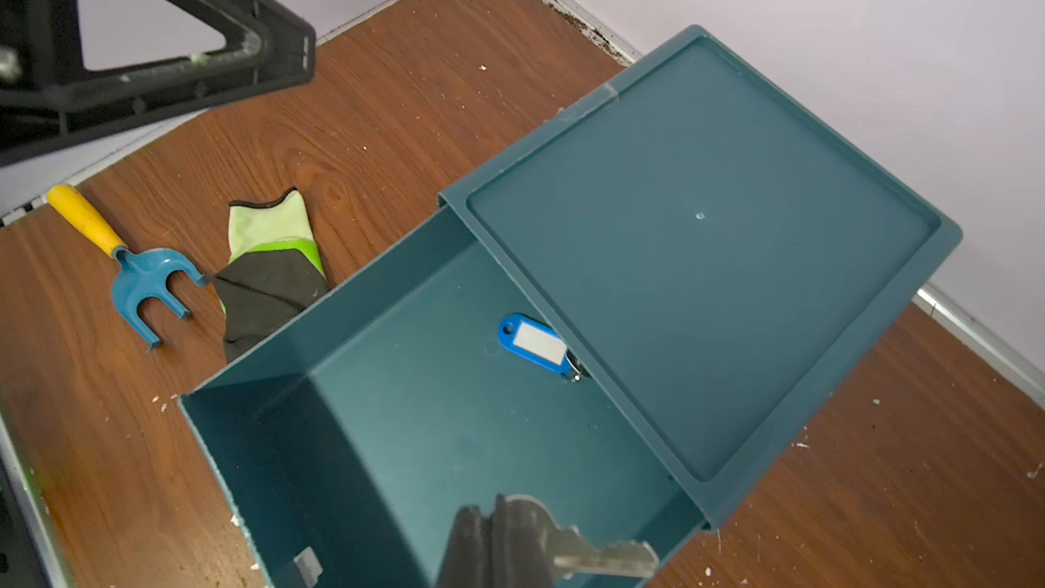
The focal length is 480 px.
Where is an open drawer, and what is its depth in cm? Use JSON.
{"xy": [285, 425], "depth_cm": 38.8}
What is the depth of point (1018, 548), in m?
0.397
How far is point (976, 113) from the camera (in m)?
0.360
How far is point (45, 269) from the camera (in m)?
0.497
